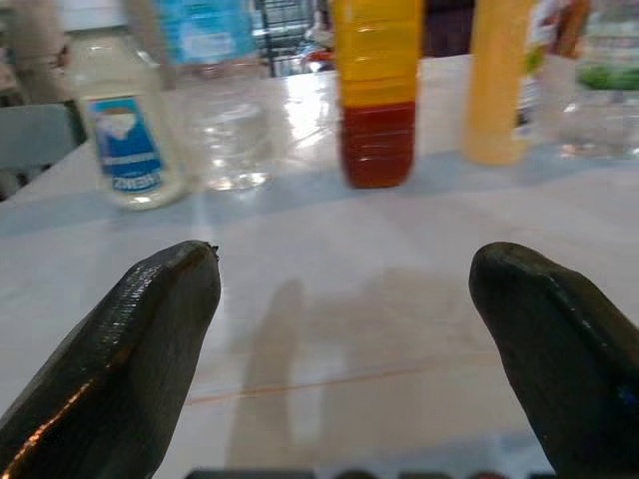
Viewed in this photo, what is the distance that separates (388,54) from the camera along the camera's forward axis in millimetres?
260

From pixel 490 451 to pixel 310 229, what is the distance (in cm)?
16.2

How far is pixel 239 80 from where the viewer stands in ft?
0.932

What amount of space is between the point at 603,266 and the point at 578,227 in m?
0.041

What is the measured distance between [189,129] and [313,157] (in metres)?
0.120

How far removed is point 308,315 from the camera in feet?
0.628

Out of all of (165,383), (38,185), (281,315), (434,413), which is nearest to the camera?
(165,383)

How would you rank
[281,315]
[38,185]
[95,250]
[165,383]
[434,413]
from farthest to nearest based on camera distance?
[38,185]
[95,250]
[281,315]
[434,413]
[165,383]

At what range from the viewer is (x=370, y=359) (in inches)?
6.56

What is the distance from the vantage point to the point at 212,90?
0.278 meters

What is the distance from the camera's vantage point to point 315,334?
0.181 m

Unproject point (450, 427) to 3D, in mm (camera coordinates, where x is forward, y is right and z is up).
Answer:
(139, 44, -64)

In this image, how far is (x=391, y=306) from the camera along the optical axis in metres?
0.192

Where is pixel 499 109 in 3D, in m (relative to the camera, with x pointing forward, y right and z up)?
(0.304, 0.133, 0.099)

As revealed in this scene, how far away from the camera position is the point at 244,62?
281mm

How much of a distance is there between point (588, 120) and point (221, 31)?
11.18 inches

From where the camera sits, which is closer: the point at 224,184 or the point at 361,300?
the point at 361,300

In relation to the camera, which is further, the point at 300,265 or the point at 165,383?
the point at 300,265

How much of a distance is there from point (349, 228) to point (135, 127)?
160 millimetres

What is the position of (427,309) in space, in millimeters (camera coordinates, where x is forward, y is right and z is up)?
(188, 48, -32)

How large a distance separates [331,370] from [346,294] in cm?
4.7

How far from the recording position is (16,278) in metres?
0.242

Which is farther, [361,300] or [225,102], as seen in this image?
[225,102]
